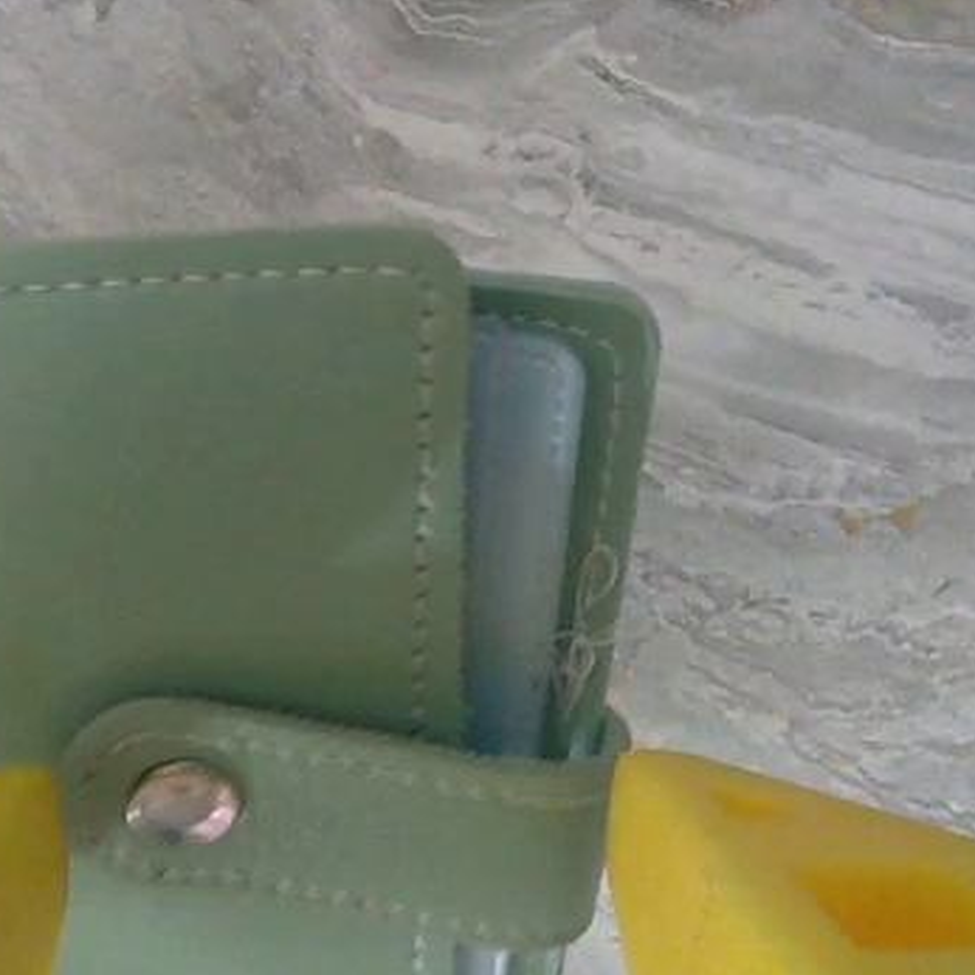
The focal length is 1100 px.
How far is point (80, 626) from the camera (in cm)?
9.4
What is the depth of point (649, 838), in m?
0.08
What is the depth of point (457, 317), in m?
0.09
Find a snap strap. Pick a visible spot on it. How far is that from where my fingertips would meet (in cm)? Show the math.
Where the fingertips would meet: at (337, 812), depth: about 9.3 cm
Snap strap: at (469, 846), depth: about 9.3 cm
Ahead = object depth - fingertip depth = 9.3 - 9.3 = 0.0 cm
Right of the fingertips: about 1.1 cm
Down from the fingertips: about 0.3 cm
Straight-line distance = sqrt(ahead^2 + right^2 + down^2) = sqrt(0.0^2 + 1.1^2 + 0.3^2) = 1.1 cm
